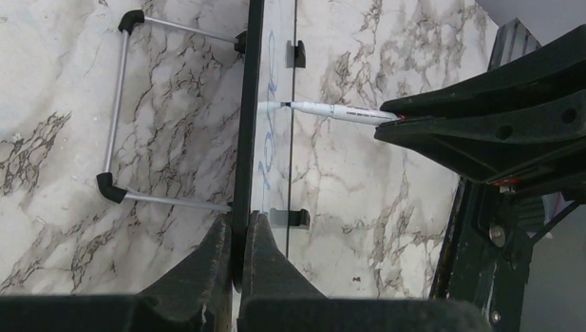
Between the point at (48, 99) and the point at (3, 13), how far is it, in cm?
7.0 centimeters
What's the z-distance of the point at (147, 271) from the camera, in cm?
28.7 centimeters
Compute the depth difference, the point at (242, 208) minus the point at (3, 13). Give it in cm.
-14.8 centimeters
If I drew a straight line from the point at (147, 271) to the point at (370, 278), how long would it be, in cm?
21.5 centimeters
